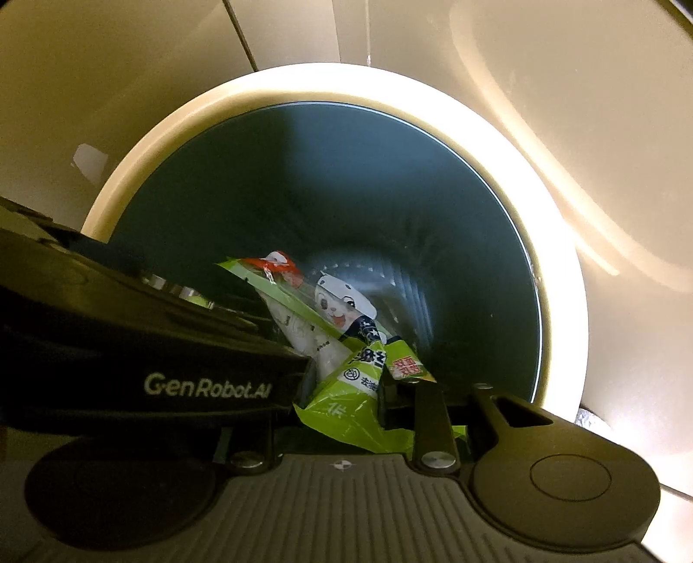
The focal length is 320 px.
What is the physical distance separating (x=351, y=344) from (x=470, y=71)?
13.4cm

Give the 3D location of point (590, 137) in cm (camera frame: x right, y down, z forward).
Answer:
(8.2, -5.0, 7.5)

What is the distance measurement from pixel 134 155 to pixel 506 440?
0.21 metres

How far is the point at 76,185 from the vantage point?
164mm

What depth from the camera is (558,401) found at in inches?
4.09

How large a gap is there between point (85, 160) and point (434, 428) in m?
0.25

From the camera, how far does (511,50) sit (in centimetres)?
8.0

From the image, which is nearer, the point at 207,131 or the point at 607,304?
the point at 607,304

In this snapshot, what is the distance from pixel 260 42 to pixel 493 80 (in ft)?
0.52

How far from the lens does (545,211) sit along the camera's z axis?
0.356 ft

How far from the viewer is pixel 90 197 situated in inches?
7.20

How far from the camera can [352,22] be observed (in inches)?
5.73

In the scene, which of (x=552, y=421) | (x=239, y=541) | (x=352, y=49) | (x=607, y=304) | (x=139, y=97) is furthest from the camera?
(x=352, y=49)

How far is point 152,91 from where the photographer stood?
0.15 metres

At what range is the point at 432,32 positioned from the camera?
0.10 meters

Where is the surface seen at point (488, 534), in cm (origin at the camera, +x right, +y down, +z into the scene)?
(2.2, 3.8, 3.6)

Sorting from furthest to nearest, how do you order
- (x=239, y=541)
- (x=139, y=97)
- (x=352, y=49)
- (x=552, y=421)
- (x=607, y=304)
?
(x=352, y=49)
(x=139, y=97)
(x=607, y=304)
(x=552, y=421)
(x=239, y=541)

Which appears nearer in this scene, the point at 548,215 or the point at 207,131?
the point at 548,215

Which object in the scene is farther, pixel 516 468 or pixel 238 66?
pixel 238 66

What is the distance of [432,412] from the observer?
7.8 centimetres

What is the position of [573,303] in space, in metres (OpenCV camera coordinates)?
(0.092, 0.006, 0.106)

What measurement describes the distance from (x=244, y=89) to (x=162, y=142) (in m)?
0.06

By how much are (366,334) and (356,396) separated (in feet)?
0.14
